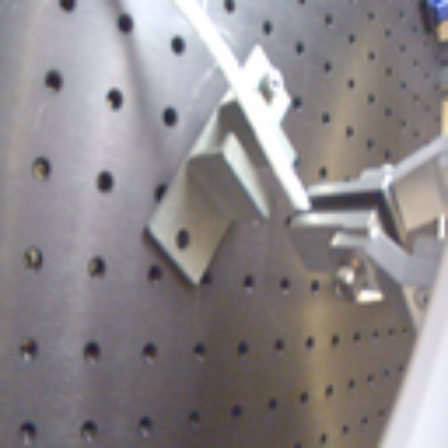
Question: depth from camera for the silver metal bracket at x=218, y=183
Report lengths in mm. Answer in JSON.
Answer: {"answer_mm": 148}

